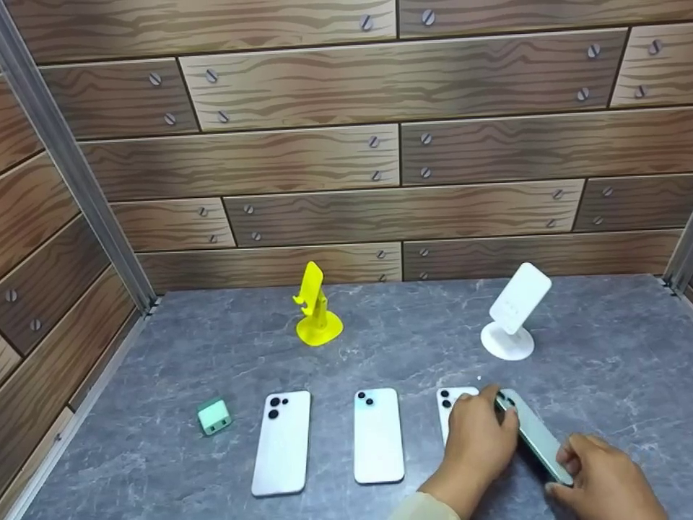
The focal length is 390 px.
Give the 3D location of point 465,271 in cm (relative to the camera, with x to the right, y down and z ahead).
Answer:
(26.5, 2.7, 86.1)

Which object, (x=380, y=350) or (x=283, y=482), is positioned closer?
(x=283, y=482)

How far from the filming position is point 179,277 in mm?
922

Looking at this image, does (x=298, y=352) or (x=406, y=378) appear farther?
(x=298, y=352)

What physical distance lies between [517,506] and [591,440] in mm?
131

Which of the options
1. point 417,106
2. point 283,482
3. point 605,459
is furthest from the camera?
point 417,106

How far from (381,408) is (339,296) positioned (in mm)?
287

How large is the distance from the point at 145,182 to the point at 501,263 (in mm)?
748

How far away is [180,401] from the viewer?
0.700m

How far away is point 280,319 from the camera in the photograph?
828 mm

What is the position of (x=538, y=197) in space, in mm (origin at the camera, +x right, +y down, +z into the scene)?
(378, -123, 745)

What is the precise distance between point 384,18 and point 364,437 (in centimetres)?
63.4

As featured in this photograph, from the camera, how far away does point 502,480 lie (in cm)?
53.8

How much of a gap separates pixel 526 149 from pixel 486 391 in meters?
0.435

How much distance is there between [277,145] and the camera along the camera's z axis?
0.719m

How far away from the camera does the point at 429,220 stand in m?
0.790

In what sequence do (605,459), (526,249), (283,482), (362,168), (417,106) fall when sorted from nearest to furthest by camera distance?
(605,459) → (283,482) → (417,106) → (362,168) → (526,249)

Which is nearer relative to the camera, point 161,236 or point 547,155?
point 547,155

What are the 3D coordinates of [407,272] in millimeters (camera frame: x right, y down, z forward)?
(138, 27, 871)

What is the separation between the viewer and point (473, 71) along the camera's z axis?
24.22 inches

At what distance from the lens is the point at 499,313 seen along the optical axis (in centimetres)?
68.6

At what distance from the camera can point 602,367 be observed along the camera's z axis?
653 millimetres

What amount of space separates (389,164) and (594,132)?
367mm
